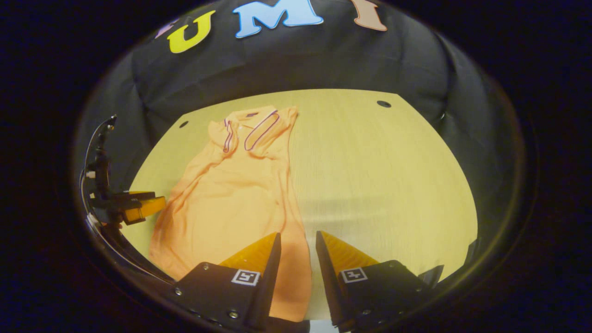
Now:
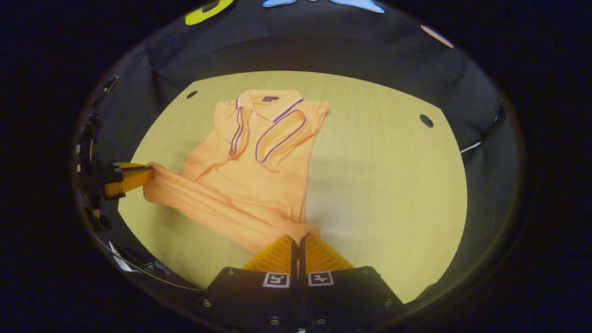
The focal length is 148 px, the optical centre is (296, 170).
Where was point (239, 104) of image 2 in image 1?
[228, 120]
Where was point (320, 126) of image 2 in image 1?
[293, 123]
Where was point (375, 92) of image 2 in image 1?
[335, 94]
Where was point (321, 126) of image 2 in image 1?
[294, 123]
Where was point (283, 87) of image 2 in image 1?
[260, 105]
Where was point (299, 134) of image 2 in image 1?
[276, 127]
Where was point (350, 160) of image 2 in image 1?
[322, 139]
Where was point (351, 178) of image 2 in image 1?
[326, 150]
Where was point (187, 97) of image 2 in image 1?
[179, 127]
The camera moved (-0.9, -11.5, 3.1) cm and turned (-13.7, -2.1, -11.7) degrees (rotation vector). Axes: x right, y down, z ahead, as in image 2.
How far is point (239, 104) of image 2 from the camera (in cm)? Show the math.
Same point in image 1: (228, 120)
Lens distortion: too large to triangulate
Depth by eye ≈ 33.4 cm
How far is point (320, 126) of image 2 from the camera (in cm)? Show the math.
Same point in image 1: (293, 123)
Lens distortion: too large to triangulate
Depth by eye ≈ 30.1 cm
